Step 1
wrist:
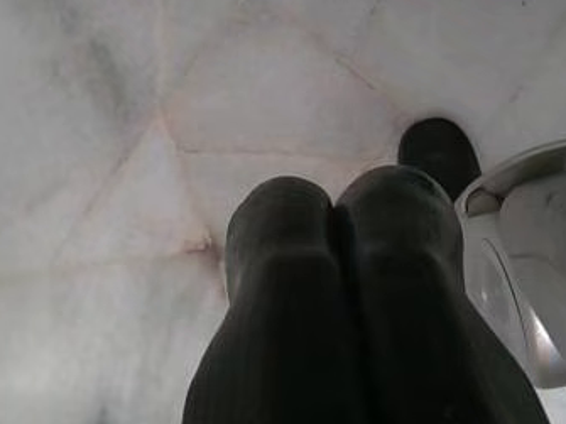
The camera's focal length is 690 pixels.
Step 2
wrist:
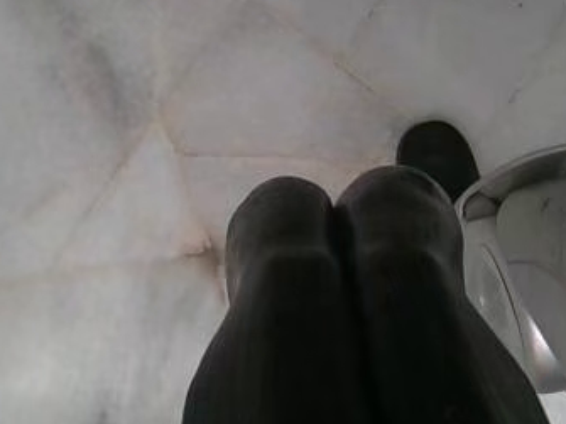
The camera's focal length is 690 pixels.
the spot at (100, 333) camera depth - 67 cm
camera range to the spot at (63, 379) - 68 cm
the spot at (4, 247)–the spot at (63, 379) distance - 14 cm
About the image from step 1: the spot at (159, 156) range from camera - 63 cm
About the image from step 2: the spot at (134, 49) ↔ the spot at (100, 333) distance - 27 cm
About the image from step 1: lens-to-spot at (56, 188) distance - 65 cm
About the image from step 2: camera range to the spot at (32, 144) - 65 cm
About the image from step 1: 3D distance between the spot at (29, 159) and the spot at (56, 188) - 4 cm
